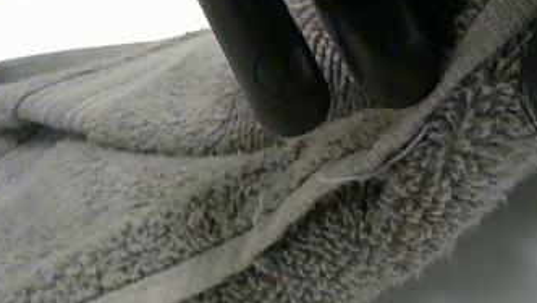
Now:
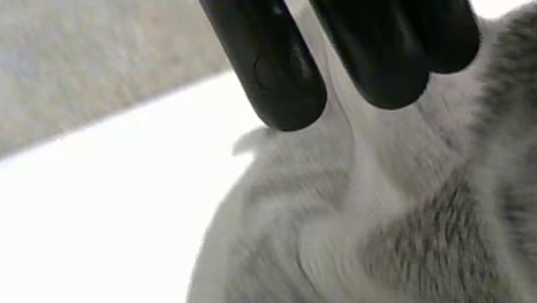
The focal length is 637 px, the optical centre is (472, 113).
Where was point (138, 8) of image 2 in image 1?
out of view
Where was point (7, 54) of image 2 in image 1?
out of view
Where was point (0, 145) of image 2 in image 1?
out of view
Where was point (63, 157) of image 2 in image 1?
out of view
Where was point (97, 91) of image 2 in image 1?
out of view
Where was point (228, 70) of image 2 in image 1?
out of view
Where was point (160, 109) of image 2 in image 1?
out of view
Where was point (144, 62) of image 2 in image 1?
out of view
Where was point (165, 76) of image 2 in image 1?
out of view
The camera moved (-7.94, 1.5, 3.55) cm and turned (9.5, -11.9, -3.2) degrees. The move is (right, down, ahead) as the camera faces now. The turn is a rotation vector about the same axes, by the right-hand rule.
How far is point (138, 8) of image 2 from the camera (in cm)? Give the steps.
Same point in image 1: out of view, so can't triangulate
Depth by eye ≈ 62.1 cm
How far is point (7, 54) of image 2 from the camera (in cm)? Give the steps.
Same point in image 1: out of view, so can't triangulate
Depth by eye ≈ 58.9 cm
